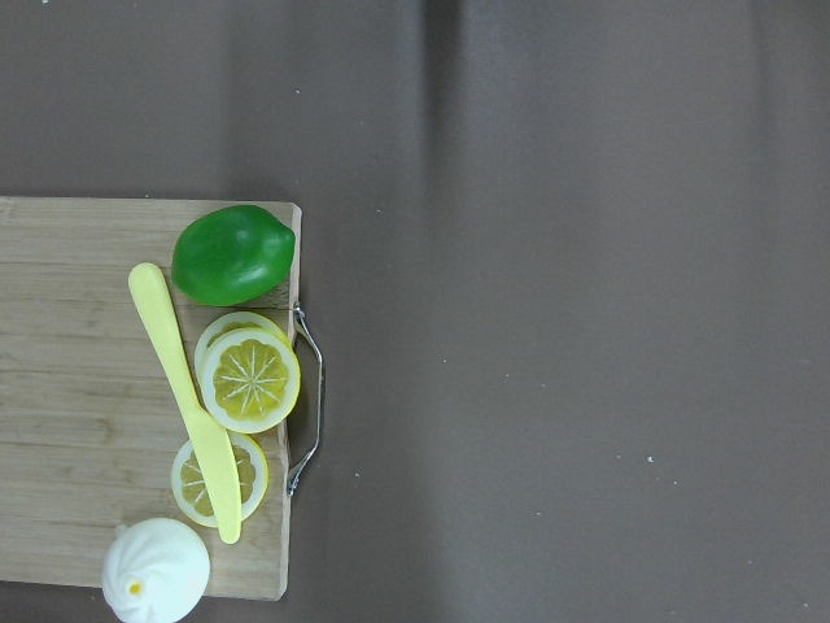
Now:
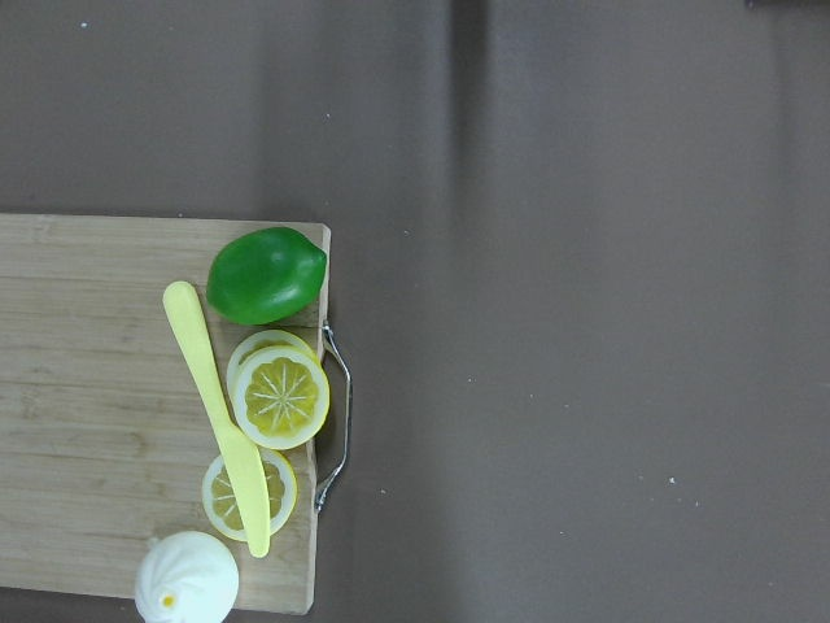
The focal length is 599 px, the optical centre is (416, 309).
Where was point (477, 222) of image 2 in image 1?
[451, 200]
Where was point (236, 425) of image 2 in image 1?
[205, 409]
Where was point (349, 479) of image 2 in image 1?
[322, 463]
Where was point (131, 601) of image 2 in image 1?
[99, 590]
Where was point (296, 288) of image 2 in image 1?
[262, 267]
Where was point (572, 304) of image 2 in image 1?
[547, 283]
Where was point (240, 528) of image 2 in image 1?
[210, 514]
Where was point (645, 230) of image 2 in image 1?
[620, 207]
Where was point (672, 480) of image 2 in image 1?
[650, 459]
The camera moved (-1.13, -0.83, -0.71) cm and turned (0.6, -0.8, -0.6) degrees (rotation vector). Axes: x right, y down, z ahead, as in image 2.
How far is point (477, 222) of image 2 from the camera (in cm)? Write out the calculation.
In image 1: (451, 200)
Lens distortion: small
Without the rotation = (451, 200) rotated by (-0.6, 0.8, 0.6) degrees = (460, 207)
Disparity in x = 460 - 477 = -17 px
Pixels from centre = 460 - 416 = 44 px
Depth = (focal length * move right - pixels from centre * move ahead) / disparity = (599 * (-1.13) - 44 * (-0.71)) / (-17) = (-676.87 - (-31.24)) / (-17) = -645.63 / (-17) = 38.0 cm
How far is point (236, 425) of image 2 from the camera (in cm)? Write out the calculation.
In image 1: (205, 409)
Lens distortion: small
Without the rotation = (205, 409) rotated by (-0.6, 0.8, 0.6) degrees = (213, 413)
Disparity in x = 213 - 236 = -23 px
Pixels from centre = 213 - 416 = -203 px
Depth = (focal length * move right - pixels from centre * move ahead) / disparity = (599 * (-1.13) - (-203) * (-0.71)) / (-23) = (-676.87 - 144.13) / (-23) = -821 / (-23) = 35.7 cm
